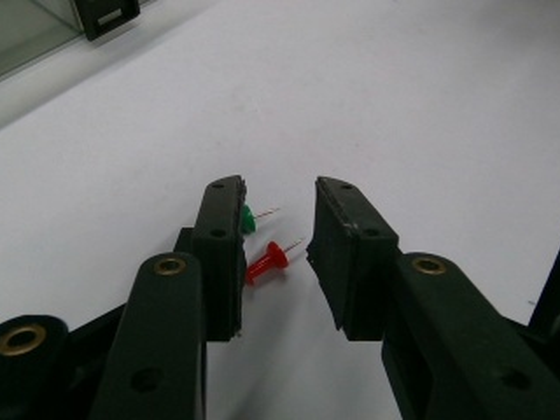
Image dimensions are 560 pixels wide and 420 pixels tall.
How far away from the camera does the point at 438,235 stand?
0.447 feet

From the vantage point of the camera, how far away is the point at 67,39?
151mm

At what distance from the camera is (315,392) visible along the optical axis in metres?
0.102

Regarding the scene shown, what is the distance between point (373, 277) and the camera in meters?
0.070

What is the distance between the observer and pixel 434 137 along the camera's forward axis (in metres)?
0.162

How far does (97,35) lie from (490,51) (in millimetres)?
193

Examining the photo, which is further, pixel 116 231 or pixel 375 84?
pixel 375 84

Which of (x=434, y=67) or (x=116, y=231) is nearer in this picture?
(x=116, y=231)

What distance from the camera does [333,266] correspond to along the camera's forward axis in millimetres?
78

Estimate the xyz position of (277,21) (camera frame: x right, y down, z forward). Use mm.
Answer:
(-2, -92, 186)

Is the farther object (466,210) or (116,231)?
(466,210)

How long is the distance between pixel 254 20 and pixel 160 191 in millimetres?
108

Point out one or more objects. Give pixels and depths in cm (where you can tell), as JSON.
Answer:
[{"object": "green pushpin", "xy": [249, 217]}, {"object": "red pushpin", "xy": [266, 261], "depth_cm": 11.6}]

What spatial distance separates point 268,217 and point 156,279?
69 millimetres

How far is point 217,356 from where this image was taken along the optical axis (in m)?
0.102

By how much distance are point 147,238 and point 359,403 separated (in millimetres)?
77

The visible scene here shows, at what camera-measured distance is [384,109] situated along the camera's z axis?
0.165 m

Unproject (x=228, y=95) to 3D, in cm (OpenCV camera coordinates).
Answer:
(-2.1, -4.7, 15.4)
